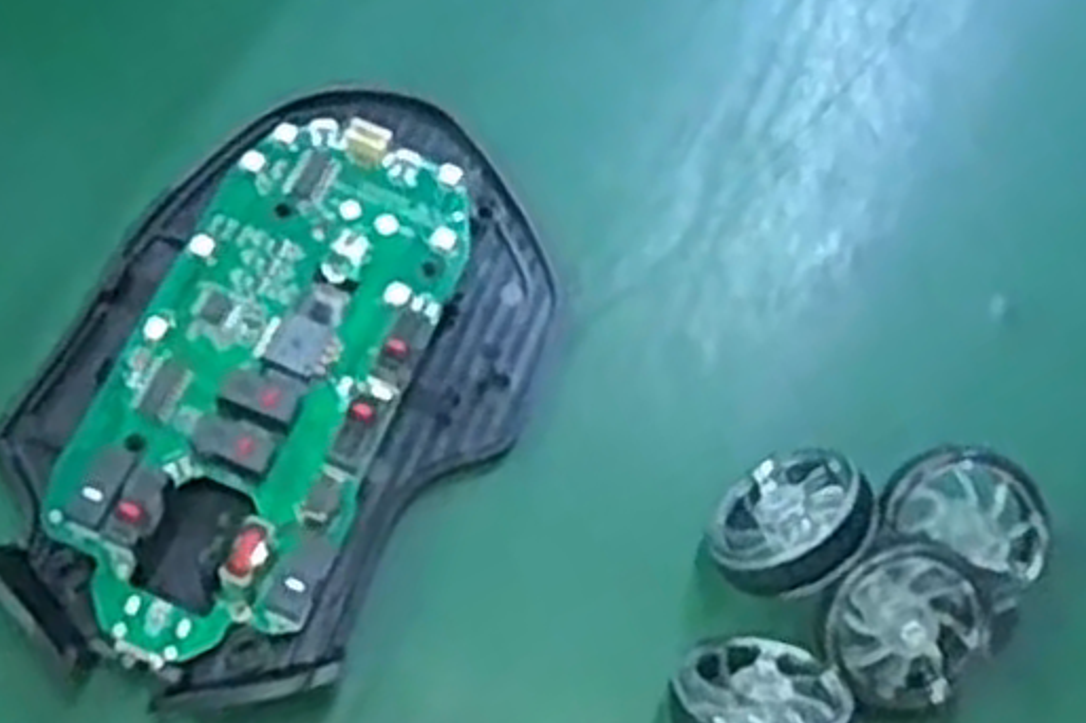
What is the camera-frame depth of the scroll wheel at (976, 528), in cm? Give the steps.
Opposite edges: (896, 470), (1044, 569)
True size parallel to the image plane: about 2.8 cm
Size in the image = sqrt((1044 - 896)^2 + (569 - 470)^2) = 178 px
Focal length: about 1530 px
Depth = focal length * true size / size in the image = 1530 * 2.8 / 178 = 24.1 cm
